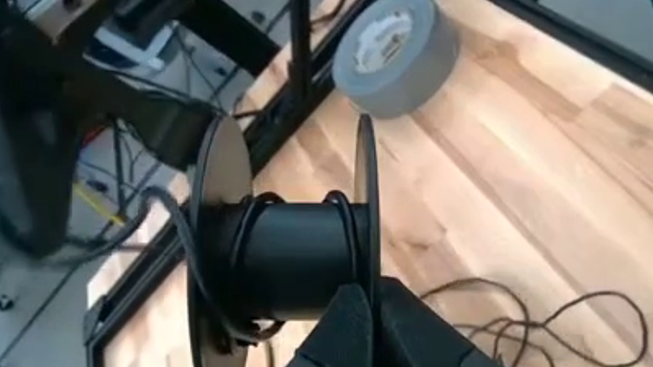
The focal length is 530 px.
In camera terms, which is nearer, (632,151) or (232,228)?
(232,228)

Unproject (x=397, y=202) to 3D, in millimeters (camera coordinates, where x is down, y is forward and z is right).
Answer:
(19, 528, 71)

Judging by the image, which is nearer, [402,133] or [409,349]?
[409,349]

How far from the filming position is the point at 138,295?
2.579 feet

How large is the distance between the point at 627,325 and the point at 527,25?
300 millimetres

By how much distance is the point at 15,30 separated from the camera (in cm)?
16.0

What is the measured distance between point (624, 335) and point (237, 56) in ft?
2.961

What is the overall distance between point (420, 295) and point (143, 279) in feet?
1.617

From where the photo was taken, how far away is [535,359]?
36.8 cm

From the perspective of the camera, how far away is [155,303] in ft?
2.509

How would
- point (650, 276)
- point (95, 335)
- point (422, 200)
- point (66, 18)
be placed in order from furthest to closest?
point (95, 335)
point (422, 200)
point (650, 276)
point (66, 18)

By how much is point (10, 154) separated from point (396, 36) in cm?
49.9

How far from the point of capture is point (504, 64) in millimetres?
514

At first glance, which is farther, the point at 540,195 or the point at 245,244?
the point at 540,195

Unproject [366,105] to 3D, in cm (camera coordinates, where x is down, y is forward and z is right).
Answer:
(-8.4, 58.3, 4.3)

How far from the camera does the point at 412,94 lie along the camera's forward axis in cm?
55.6

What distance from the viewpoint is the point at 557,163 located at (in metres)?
0.428

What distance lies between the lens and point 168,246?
2.584 feet

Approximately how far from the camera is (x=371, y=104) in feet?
1.889

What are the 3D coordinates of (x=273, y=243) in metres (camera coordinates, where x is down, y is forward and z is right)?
(0.014, 0.121, -0.012)

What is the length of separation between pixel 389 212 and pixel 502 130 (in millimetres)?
132

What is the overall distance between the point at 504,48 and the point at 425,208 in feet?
0.577

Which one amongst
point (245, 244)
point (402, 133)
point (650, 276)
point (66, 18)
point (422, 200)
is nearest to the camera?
point (245, 244)
